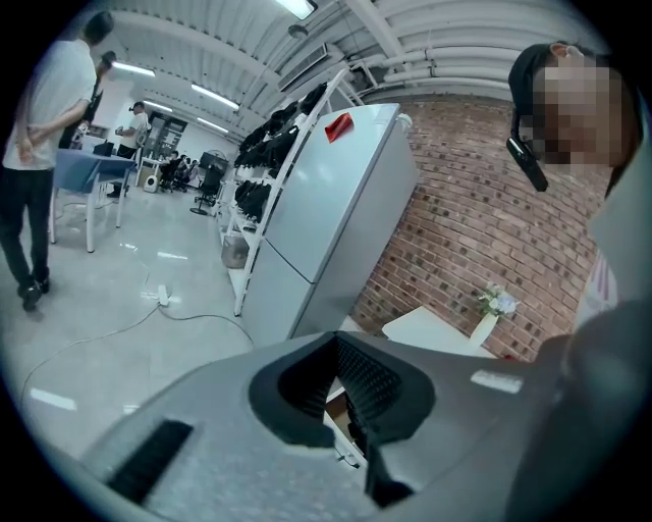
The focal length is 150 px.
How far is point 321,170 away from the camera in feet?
2.228

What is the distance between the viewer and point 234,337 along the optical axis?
879mm

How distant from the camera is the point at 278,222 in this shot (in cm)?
85.3

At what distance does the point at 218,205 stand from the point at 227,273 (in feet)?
8.292

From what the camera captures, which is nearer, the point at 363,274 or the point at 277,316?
the point at 277,316

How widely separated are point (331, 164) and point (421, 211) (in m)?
0.688

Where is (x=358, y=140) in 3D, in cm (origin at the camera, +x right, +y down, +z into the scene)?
(11.6, -49.7, 56.3)

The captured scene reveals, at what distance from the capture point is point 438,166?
34.45 inches

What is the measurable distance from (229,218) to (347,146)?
82.11 inches

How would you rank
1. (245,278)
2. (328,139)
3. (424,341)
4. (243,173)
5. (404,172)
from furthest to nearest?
(243,173) → (245,278) → (404,172) → (328,139) → (424,341)

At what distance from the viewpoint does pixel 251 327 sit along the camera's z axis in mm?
939

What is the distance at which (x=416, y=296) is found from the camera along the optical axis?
0.882 meters

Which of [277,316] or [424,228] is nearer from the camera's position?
[277,316]

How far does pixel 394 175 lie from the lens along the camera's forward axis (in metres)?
0.689

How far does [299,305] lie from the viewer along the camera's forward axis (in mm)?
667

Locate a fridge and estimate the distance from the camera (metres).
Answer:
[327, 203], 0.625 metres

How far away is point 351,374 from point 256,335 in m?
1.047

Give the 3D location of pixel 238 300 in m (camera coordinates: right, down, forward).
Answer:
(-0.706, 0.341, 1.050)

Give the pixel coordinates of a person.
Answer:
(40, 153)
